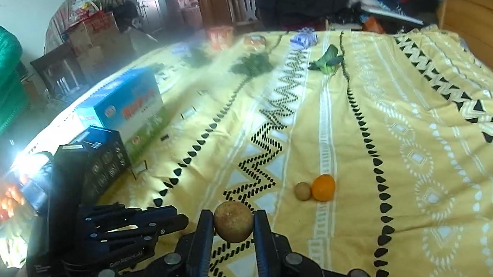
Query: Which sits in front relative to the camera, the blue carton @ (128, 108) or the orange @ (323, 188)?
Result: The orange
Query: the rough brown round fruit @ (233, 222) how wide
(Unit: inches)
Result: Approximately 0.8 inches
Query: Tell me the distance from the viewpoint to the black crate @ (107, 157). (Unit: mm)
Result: Approximately 301 millimeters
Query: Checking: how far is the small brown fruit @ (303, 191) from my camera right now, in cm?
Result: Approximately 28.0 centimeters
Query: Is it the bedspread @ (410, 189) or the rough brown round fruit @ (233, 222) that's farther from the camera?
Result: The bedspread
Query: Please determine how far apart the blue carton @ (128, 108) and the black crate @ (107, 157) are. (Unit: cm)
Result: Approximately 12.2 centimeters
